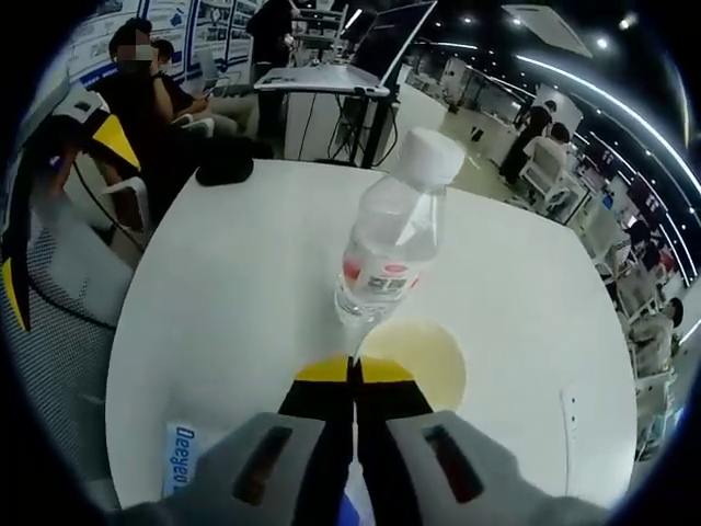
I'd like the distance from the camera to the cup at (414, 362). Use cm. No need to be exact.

11 cm or so.

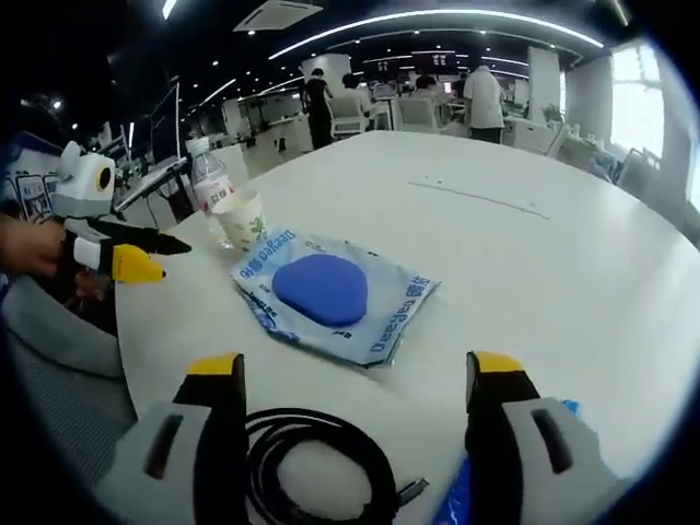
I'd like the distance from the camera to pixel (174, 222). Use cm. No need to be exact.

142 cm or so.

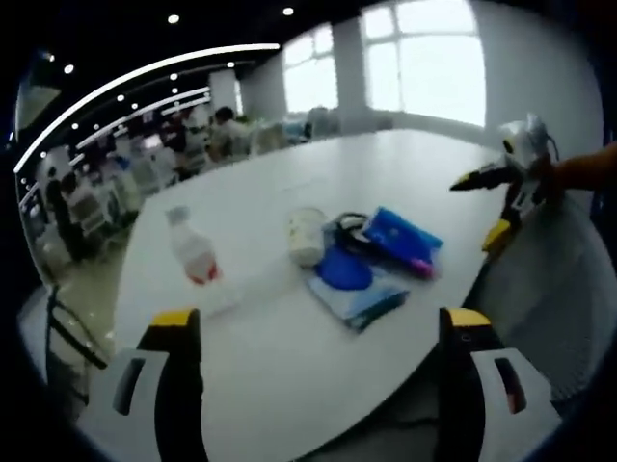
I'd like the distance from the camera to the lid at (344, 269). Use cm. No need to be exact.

33 cm or so.

